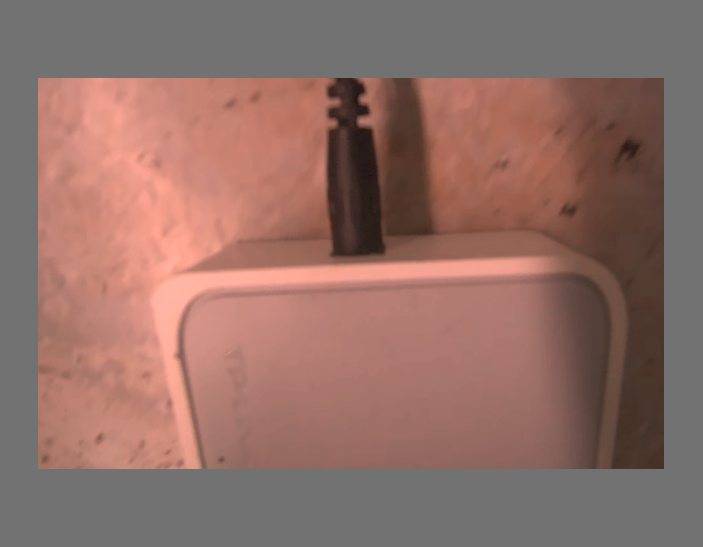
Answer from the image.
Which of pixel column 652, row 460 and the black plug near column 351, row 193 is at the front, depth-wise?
The black plug near column 351, row 193

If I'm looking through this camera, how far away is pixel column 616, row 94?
2.9 inches

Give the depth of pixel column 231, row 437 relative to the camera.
2.6 inches

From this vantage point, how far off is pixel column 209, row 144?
3.3 inches

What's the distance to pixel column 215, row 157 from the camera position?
3.3 inches

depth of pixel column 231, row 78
3.1 inches

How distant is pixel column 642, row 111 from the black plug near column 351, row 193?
2.2 inches

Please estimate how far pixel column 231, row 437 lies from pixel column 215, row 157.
1.8 inches

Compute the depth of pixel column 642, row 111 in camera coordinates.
2.9 inches

